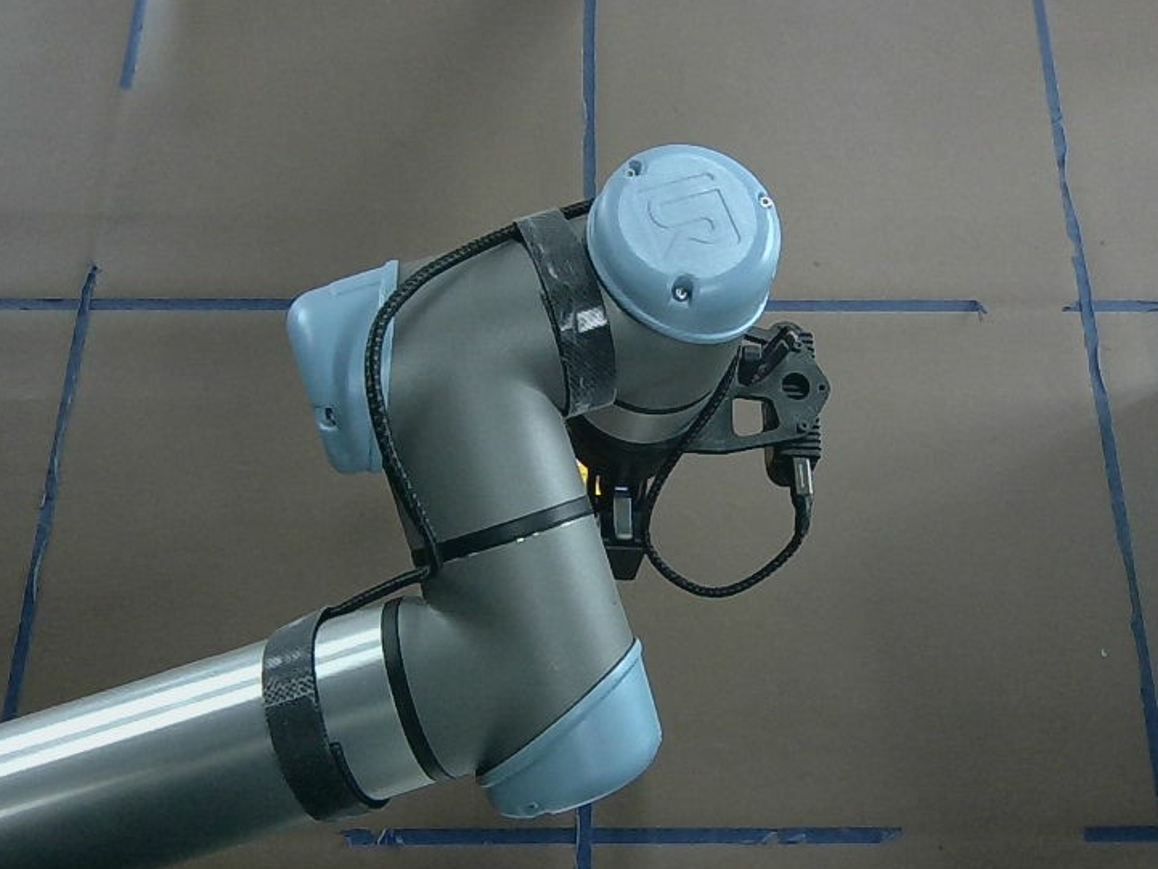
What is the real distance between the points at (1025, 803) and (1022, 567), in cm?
16.7
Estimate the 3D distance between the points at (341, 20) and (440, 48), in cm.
9.4
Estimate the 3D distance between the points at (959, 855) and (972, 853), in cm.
0.9
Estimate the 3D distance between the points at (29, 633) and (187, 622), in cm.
11.1
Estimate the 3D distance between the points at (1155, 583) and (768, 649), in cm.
29.0
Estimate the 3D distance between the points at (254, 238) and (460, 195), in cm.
17.2
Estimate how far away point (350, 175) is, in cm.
93.9
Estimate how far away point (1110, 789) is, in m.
0.770
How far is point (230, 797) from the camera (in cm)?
42.2
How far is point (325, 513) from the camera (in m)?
0.833
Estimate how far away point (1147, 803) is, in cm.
76.7
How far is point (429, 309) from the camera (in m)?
0.424
